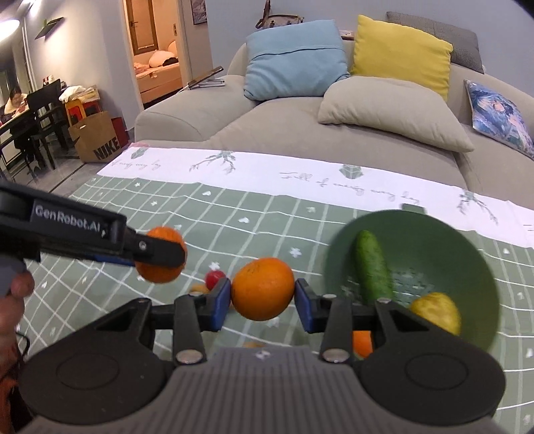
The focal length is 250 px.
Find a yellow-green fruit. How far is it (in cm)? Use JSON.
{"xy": [436, 308], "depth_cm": 18.4}
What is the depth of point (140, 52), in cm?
351.0
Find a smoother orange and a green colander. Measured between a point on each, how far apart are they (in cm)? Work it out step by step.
Smoother orange: at (264, 285), depth: about 12.9 cm
Green colander: at (429, 256), depth: about 25.6 cm
Difference across the image: about 20.3 cm
Depth difference = 25.6 - 12.9 = 12.7 cm
Total distance = sqrt(difference across the image^2 + depth difference^2) = sqrt(20.3^2 + 12.7^2) = 23.9 cm
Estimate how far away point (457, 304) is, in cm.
21.6
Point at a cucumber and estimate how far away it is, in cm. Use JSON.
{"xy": [373, 274], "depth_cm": 22.8}
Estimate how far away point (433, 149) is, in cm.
53.8
